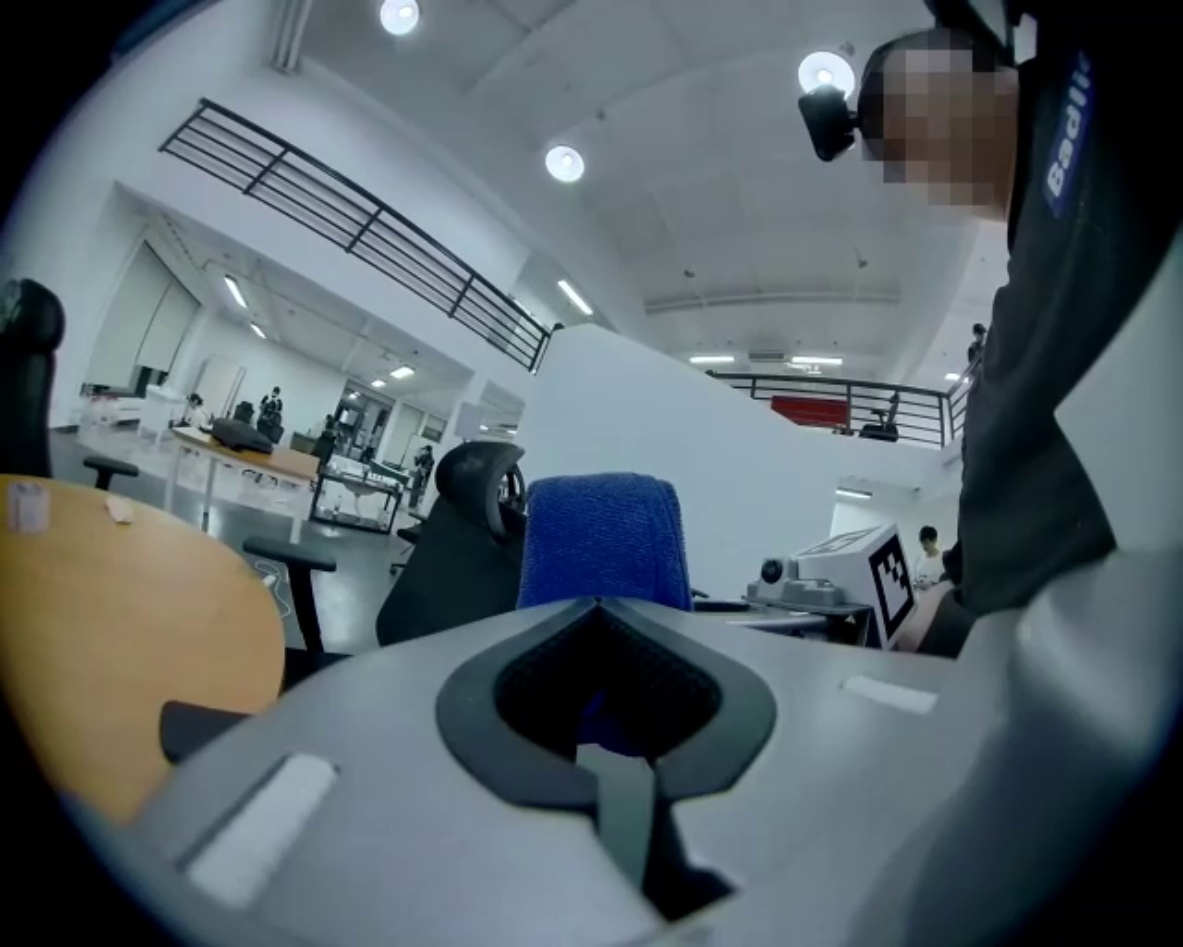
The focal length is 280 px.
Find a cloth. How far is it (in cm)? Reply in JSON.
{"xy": [605, 541], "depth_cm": 13.2}
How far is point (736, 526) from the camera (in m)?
2.17
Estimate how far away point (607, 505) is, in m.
0.14
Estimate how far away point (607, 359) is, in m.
3.52
